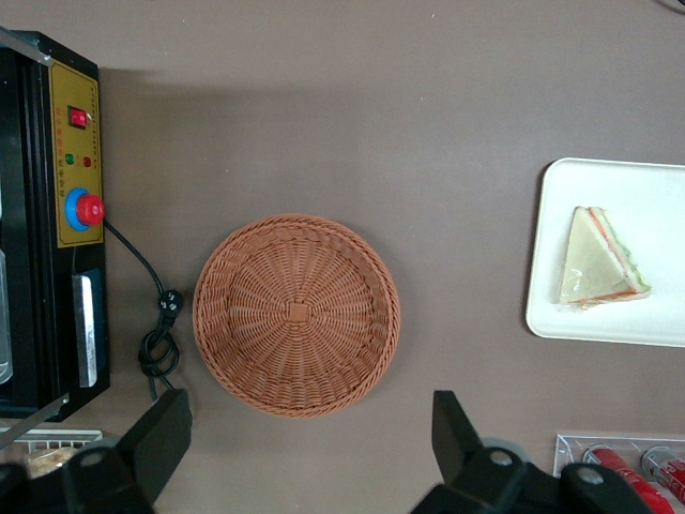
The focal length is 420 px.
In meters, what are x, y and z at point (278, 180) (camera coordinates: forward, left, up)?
(0.612, 0.098, 0.121)

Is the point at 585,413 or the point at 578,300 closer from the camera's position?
the point at 578,300

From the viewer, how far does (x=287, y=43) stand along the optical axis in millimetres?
587

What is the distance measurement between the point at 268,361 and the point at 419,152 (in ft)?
1.260

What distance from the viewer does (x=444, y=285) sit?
2.051 ft

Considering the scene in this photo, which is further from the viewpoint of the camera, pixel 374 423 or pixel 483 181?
pixel 374 423

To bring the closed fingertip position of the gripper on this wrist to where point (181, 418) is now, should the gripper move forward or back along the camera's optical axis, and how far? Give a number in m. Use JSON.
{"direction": "back", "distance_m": 0.021}

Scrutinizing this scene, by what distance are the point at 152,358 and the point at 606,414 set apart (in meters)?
0.713

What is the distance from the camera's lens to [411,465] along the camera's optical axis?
0.664 m

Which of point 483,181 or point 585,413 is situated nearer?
point 483,181

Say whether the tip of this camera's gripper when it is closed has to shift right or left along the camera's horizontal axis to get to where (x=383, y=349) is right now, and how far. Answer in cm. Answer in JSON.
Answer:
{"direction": "right", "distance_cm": 6.6}

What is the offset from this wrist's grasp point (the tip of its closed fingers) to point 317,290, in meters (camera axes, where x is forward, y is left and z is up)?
(0.450, 0.029, 0.011)

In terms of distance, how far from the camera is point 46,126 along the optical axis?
1.601 ft

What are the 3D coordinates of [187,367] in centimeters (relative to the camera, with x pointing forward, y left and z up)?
(65.3, 24.8, -16.6)

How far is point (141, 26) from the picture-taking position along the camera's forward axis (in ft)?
1.932

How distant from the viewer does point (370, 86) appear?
0.591 metres

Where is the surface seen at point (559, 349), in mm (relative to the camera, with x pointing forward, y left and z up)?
(633, -328, -133)

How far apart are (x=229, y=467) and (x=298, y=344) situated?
24.6 cm

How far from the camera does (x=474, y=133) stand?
596mm

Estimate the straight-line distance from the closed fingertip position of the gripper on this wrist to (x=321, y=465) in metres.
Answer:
0.576

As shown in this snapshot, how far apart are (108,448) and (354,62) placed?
0.588 metres

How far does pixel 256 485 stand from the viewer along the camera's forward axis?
0.676 meters

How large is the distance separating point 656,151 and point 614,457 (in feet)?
1.509

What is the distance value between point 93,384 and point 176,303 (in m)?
0.163

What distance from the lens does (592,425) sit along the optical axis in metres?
0.648
